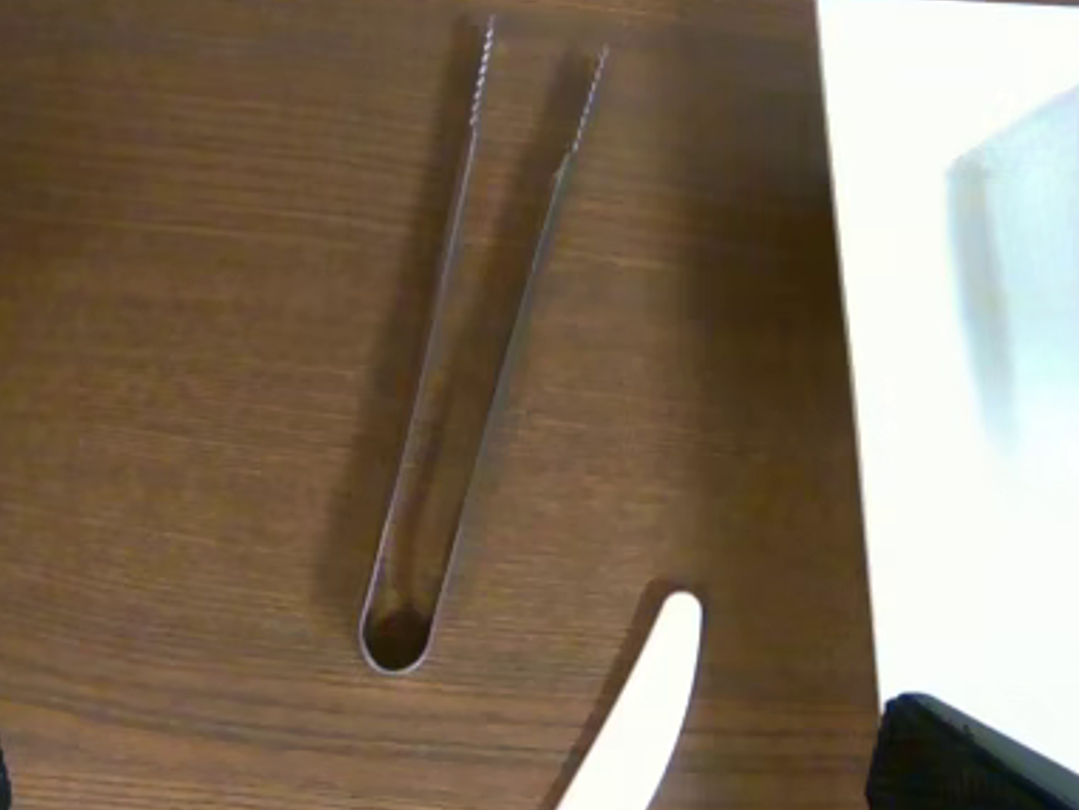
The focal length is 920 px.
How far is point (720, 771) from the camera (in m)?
0.276
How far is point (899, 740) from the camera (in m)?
0.091
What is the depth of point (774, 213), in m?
0.326
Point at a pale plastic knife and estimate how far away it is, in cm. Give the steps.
Pixel: (615, 785)
Edge pixels: (584, 761), (651, 798)
Apparent size = √((651 − 584)² + (798 − 761)²) = 77 px
Actual size ≈ 2.2 cm
Depth = focal length × actual size / apparent size = 920 × 2.2 / 77 = 26.3 cm
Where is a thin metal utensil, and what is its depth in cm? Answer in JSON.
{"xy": [400, 630], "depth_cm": 28.4}
